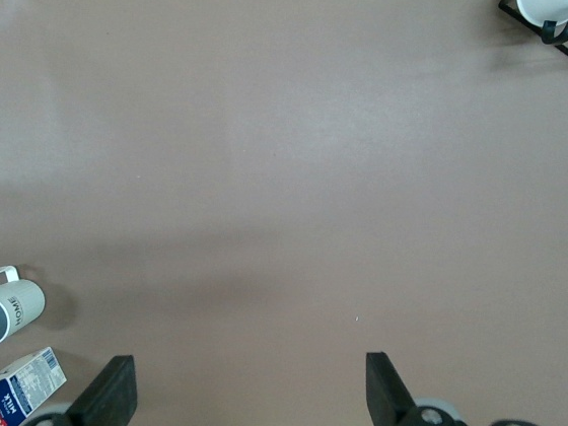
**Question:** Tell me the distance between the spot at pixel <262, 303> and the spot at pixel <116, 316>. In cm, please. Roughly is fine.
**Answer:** 26

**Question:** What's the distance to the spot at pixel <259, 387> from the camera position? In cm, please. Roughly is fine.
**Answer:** 69

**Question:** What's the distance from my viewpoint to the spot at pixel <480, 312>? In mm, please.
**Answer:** 667

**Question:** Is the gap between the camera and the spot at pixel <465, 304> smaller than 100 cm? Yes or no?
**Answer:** Yes

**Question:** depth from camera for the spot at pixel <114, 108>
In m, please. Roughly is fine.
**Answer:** 0.64

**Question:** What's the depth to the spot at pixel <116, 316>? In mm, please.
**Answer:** 680

